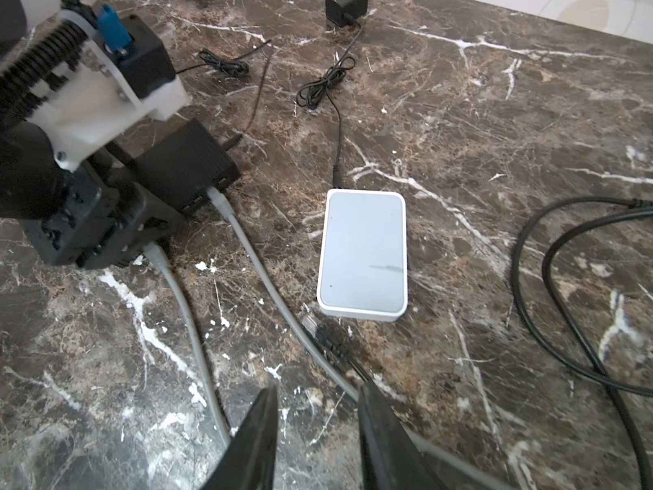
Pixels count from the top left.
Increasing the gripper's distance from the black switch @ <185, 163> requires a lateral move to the right.
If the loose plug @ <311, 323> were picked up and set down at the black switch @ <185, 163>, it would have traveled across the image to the left.
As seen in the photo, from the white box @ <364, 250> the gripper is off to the left.
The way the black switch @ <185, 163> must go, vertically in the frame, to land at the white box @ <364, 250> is down.
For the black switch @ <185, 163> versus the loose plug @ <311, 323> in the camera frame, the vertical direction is up.
